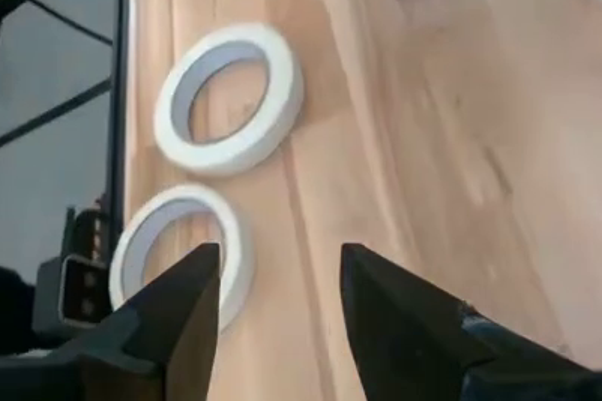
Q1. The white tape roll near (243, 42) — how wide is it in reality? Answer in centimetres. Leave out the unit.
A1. 11.0

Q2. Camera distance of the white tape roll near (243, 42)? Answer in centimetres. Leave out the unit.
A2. 34.5

